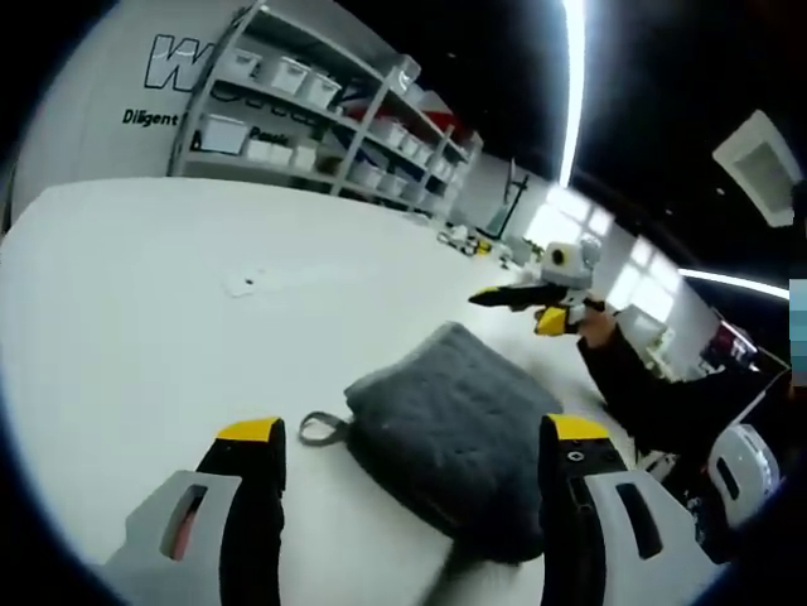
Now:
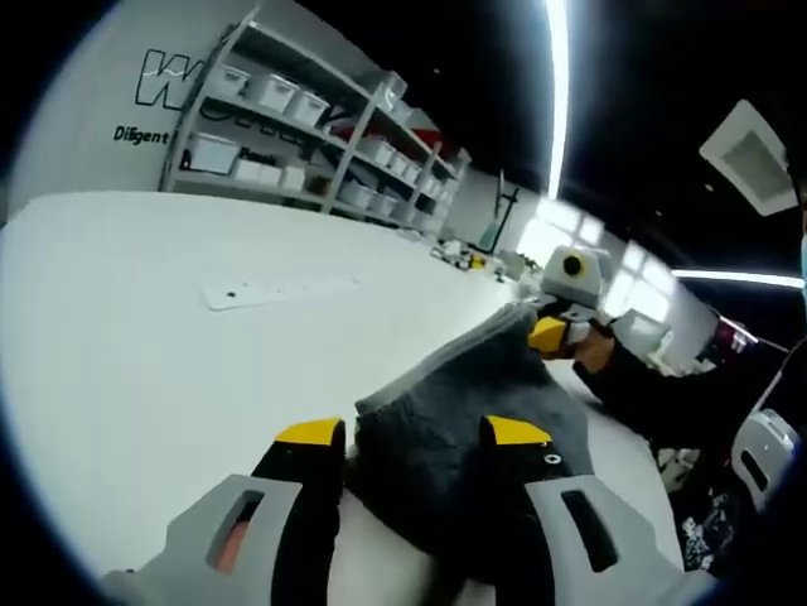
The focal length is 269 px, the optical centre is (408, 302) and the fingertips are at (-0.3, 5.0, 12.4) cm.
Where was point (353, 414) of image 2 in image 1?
[343, 401]
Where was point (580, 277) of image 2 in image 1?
[564, 266]
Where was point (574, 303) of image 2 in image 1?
[568, 289]
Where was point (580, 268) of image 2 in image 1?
[564, 259]
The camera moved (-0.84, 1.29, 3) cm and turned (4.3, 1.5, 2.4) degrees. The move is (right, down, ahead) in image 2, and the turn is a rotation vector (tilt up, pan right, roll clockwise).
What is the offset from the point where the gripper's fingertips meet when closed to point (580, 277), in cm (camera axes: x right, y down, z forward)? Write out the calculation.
Match in image 1: (564, 266)
Lens distortion: too large to triangulate
Depth by eye ~ 26.7 cm
Right of the camera ~ 20.2 cm
Down from the camera ~ -2.9 cm
Offset = (right, down, depth) - fingertips = (20.2, -2.9, 26.7) - (-0.3, 5.0, 12.4) = (20.5, -7.9, 14.3) cm
If I closed now, would that point be between the fingertips? no
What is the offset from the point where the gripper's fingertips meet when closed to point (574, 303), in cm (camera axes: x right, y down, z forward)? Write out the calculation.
Match in image 1: (568, 289)
Lens distortion: too large to triangulate
Depth by eye ~ 27.8 cm
Right of the camera ~ 19.9 cm
Down from the camera ~ 0.2 cm
Offset = (right, down, depth) - fingertips = (19.9, 0.2, 27.8) - (-0.3, 5.0, 12.4) = (20.2, -4.8, 15.4) cm
If I closed now, would that point be between the fingertips? no
